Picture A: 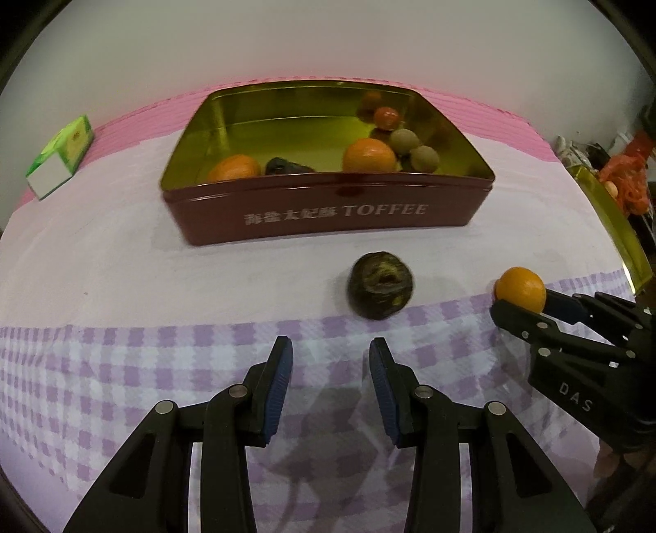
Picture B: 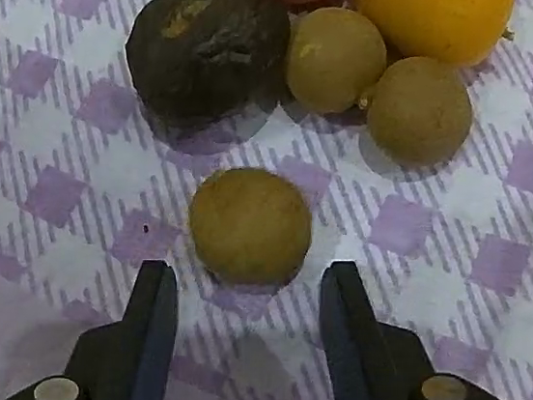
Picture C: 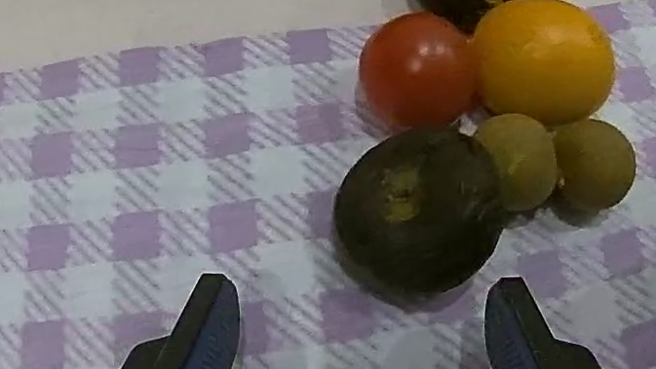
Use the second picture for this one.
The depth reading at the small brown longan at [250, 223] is 0.116 m.
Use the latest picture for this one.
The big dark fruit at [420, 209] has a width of 0.039 m.
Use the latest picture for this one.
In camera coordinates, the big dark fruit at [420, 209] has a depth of 0.129 m.
